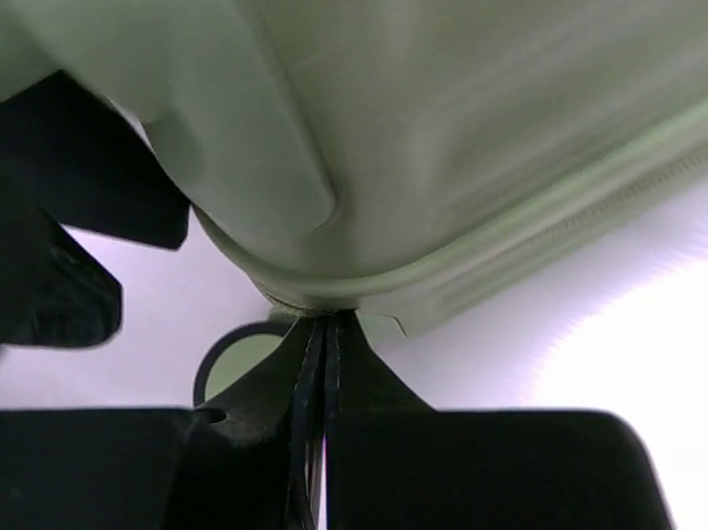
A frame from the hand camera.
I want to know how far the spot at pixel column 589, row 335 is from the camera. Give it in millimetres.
231mm.
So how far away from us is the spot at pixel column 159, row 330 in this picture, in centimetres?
27.2cm.
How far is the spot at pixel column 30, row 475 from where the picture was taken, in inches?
1.2in.
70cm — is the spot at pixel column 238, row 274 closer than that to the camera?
Yes.
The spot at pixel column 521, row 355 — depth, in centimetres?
23.4cm.
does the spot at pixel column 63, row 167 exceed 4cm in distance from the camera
Yes.
